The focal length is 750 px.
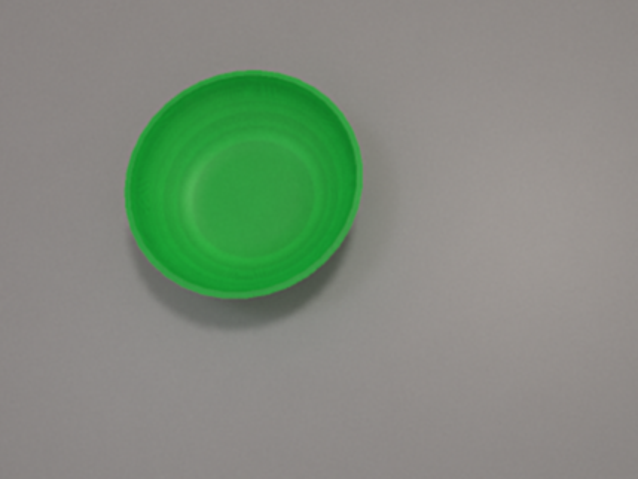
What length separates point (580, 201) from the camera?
381 millimetres

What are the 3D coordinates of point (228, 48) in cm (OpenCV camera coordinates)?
(-5.3, -11.1, 43.2)

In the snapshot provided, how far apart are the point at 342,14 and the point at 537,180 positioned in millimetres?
147

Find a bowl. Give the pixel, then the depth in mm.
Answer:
(243,183), 402 mm

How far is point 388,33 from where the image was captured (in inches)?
16.61

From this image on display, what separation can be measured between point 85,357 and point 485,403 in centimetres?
20.6

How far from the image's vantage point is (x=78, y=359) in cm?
39.0

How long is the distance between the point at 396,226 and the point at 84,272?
170mm

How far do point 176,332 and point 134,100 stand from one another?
0.457 feet

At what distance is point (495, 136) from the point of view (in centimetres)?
39.7

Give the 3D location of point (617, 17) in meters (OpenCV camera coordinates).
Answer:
(0.162, -0.121, 0.408)

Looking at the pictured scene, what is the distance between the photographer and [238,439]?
0.37 metres

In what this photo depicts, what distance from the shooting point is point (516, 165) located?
1.281 ft

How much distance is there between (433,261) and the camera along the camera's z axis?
381mm

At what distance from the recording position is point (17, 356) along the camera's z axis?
1.293 ft
